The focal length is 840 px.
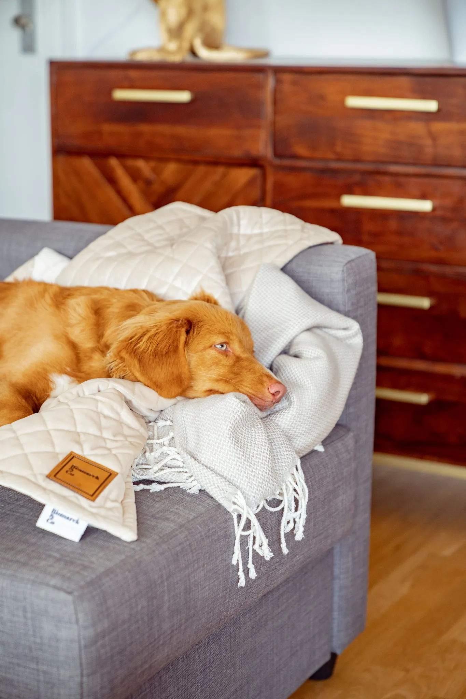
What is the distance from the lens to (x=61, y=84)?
3.07m

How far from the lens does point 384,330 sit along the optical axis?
2.76 m

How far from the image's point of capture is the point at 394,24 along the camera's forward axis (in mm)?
3191

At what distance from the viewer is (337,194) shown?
8.98 ft

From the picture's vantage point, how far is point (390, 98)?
8.48 ft

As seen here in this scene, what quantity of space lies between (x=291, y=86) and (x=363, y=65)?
0.81 feet

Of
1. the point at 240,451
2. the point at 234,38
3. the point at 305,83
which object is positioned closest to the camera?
the point at 240,451

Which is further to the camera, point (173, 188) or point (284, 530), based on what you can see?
point (173, 188)

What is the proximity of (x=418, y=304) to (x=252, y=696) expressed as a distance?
148cm

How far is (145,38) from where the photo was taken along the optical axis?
12.0ft

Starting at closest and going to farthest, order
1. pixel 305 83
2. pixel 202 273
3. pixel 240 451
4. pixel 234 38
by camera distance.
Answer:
pixel 240 451
pixel 202 273
pixel 305 83
pixel 234 38

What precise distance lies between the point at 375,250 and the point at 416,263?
0.45 feet

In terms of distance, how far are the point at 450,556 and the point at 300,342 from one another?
1085 millimetres

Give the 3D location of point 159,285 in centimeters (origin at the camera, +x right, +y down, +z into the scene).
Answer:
(-16, -14, 178)

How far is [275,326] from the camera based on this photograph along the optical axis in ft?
5.67

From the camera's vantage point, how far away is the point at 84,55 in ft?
12.5

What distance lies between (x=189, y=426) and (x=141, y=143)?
5.83ft

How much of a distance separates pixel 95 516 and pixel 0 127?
329cm

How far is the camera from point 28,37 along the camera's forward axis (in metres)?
3.85

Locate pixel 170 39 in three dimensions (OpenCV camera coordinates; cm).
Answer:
(-22, -112, 303)

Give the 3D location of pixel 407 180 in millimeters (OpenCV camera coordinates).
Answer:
(551, -533, 2639)

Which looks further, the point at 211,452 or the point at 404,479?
the point at 404,479
